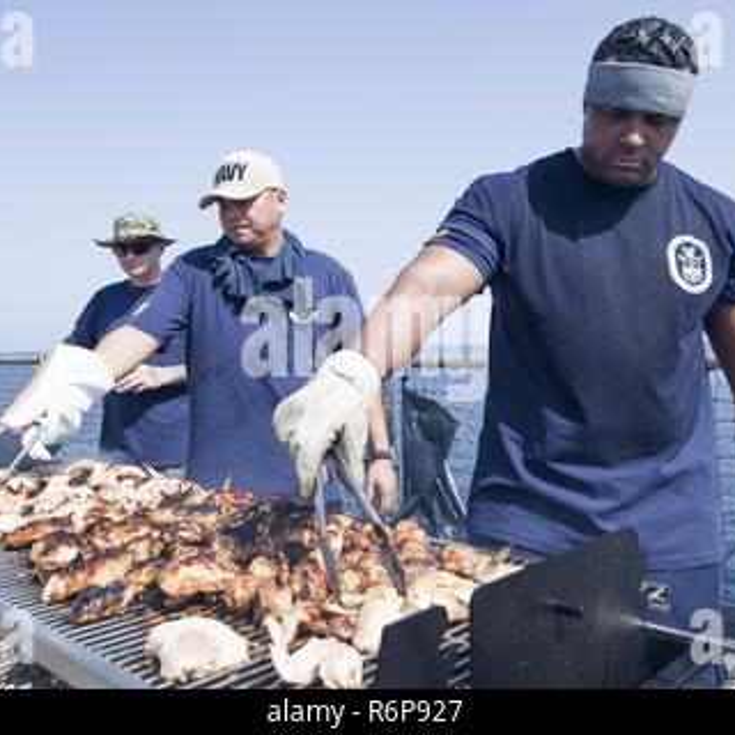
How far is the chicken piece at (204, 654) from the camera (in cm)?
197.9
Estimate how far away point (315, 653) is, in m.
1.892
